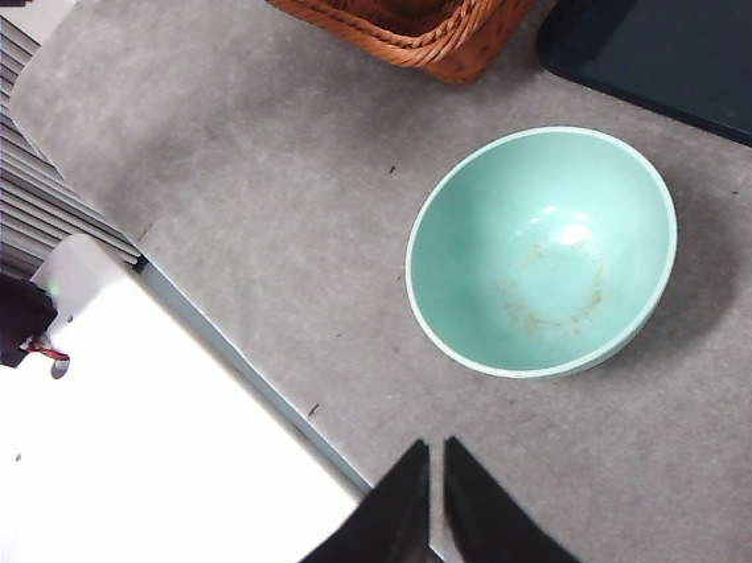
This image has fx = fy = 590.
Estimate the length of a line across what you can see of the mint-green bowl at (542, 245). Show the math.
Real size ~ 11.9 cm
Edge pixels: (407, 252), (674, 252)
Size in the image = 674 - 407 = 267 px
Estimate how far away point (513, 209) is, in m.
0.310
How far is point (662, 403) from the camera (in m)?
0.272
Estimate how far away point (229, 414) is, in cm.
36.7
